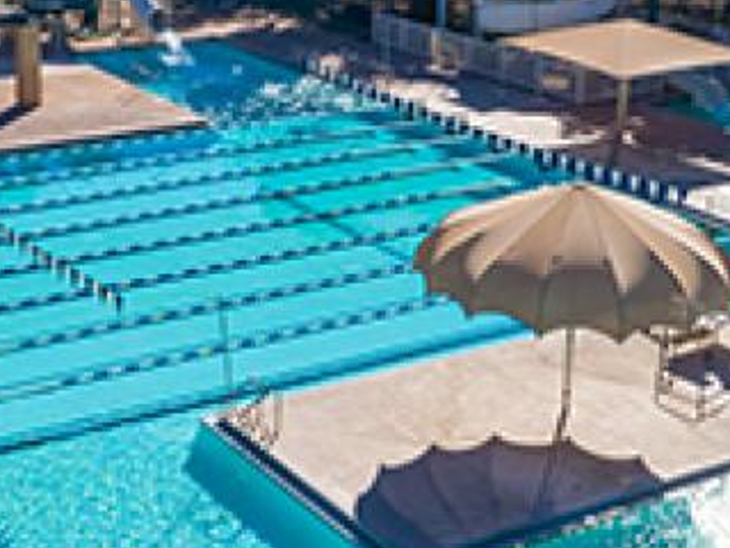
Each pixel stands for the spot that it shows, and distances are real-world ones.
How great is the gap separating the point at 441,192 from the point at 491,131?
382 centimetres

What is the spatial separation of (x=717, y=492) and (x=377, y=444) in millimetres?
3879

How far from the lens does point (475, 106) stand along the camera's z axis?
34.0 meters

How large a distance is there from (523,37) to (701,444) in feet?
55.3

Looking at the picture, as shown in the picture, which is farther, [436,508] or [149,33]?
[149,33]

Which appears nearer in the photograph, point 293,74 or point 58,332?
point 58,332

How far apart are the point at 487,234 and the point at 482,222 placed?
0.30 m

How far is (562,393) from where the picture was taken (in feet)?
64.2

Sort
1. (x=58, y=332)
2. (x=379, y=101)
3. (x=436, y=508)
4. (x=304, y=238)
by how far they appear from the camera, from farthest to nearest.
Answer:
1. (x=379, y=101)
2. (x=304, y=238)
3. (x=58, y=332)
4. (x=436, y=508)

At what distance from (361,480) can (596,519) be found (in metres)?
2.59

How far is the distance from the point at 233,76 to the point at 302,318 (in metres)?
15.6

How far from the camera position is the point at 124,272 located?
24251 mm

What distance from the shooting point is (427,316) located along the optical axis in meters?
22.8

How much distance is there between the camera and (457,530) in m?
16.4

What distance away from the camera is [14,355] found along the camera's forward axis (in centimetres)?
2113

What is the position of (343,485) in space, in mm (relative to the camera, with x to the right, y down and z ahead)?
(-252, 2348, 17220)

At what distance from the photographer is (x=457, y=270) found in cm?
1756

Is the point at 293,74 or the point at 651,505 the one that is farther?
the point at 293,74

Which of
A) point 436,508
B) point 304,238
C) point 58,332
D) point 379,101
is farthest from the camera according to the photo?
point 379,101

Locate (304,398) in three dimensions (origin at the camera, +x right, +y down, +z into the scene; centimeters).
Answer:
(-77, 157, 1940)

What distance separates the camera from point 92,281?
2309cm

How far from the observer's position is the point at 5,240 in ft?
82.4

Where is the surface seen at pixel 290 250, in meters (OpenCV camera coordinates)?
(-1.23, -0.40, 25.30)
